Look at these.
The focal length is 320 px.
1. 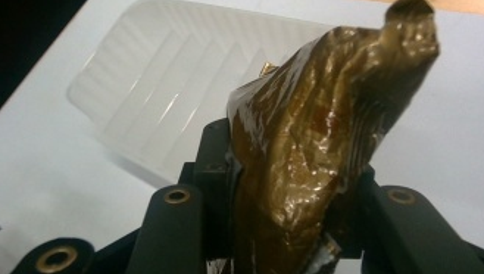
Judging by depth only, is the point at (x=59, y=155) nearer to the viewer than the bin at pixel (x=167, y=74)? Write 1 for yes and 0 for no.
0

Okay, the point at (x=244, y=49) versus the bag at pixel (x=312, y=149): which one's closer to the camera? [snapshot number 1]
bag at pixel (x=312, y=149)

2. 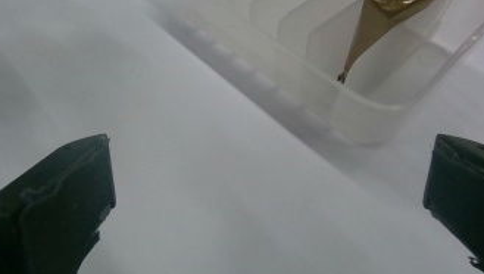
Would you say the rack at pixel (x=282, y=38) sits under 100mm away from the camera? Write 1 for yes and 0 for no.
0

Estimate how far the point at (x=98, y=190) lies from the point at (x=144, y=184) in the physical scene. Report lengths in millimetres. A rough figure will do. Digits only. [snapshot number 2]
131

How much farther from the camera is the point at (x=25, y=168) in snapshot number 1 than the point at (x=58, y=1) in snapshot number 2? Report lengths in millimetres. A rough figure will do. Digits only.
80

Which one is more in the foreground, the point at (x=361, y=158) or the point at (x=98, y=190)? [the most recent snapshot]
point at (x=98, y=190)

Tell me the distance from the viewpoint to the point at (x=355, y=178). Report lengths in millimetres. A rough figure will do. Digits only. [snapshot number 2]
199

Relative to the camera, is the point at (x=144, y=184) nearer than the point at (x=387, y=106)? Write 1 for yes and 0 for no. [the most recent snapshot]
0

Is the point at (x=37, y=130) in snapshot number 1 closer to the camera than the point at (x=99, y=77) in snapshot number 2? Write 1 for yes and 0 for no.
0

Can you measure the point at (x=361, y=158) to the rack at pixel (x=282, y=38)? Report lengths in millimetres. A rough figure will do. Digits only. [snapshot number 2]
91

